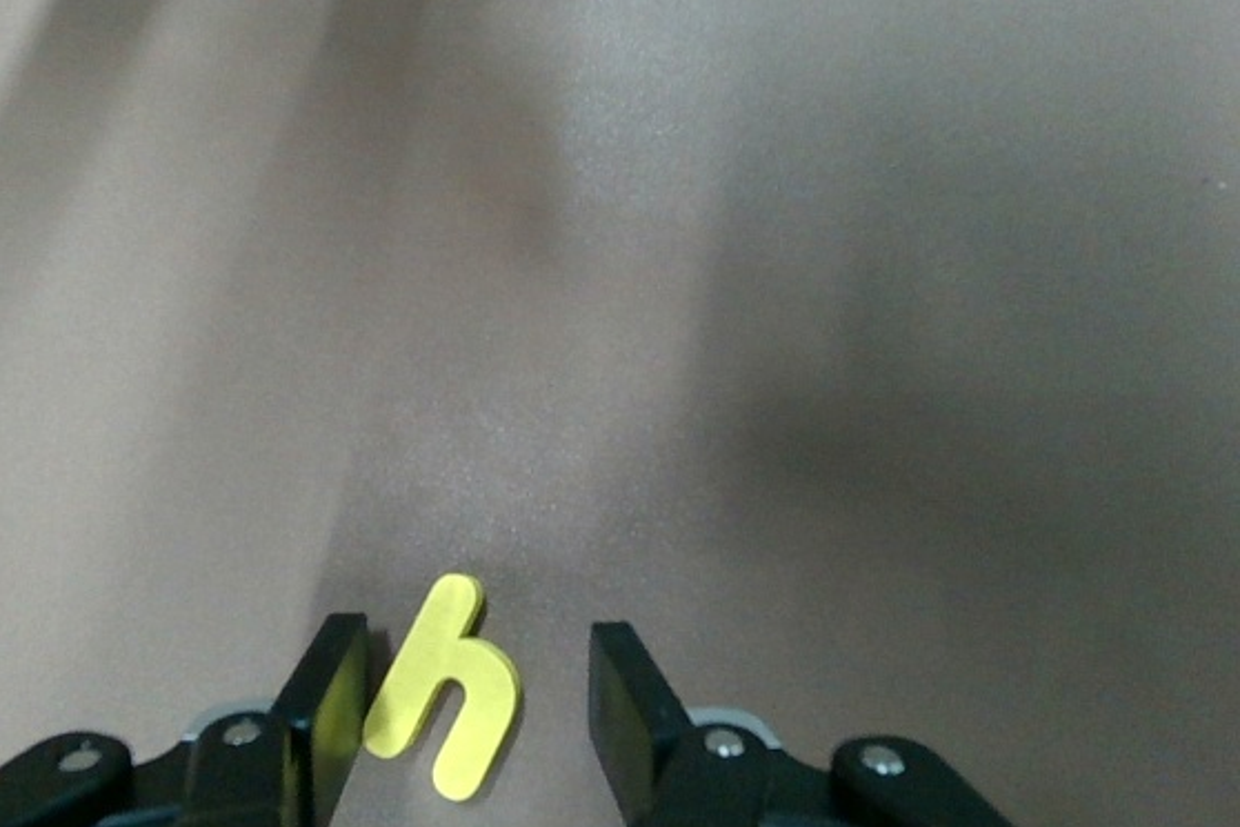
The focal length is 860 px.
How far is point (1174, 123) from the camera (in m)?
0.176
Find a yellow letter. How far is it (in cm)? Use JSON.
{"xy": [436, 654], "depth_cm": 15.4}
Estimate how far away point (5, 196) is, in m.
0.199
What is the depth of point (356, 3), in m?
0.206
